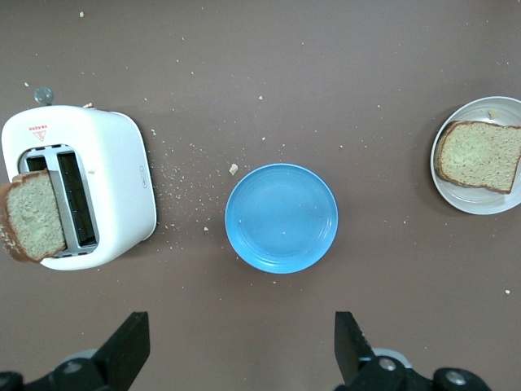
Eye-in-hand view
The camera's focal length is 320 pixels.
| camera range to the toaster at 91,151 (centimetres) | 40 |
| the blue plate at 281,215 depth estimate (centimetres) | 57 |
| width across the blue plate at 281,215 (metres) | 0.20 |
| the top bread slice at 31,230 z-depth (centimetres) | 37 |
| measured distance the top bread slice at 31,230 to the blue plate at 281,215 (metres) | 0.37 |
